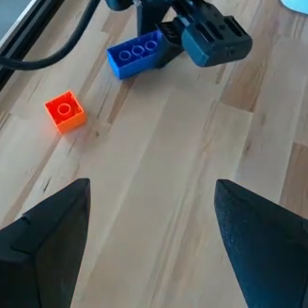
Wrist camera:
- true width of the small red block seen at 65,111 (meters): 0.033
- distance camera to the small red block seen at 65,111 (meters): 0.318
